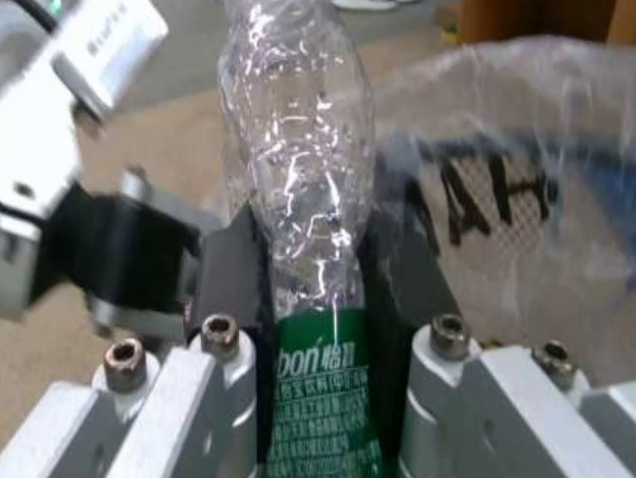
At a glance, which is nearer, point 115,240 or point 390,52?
point 115,240

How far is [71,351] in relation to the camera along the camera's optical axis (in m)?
0.683

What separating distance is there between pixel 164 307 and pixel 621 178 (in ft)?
0.574

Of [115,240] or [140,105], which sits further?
[140,105]

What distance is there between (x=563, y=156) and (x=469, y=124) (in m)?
0.036

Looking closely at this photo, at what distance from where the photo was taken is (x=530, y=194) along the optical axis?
0.682 feet

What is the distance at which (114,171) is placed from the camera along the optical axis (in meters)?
1.049

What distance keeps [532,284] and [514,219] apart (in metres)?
0.022

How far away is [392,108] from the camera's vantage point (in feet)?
0.696

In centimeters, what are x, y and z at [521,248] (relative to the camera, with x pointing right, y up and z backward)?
(8.4, -0.3, -21.2)

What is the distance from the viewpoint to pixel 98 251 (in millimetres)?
149

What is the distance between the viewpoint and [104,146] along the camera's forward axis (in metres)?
1.136

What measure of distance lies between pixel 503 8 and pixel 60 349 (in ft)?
3.844

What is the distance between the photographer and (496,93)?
0.201m

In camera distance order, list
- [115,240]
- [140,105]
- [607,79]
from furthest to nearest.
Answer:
1. [140,105]
2. [607,79]
3. [115,240]

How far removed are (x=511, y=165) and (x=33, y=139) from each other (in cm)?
18.2

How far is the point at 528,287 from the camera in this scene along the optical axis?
0.703ft

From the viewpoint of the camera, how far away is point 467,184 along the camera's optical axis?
0.697 feet

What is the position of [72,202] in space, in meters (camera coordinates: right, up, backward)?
(-0.081, 0.009, -0.149)

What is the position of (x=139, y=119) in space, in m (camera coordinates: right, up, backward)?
(-0.479, 0.240, -1.239)

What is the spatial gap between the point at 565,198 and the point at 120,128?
1193 mm

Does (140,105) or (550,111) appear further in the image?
(140,105)

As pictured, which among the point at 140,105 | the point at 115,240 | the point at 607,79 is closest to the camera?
the point at 115,240
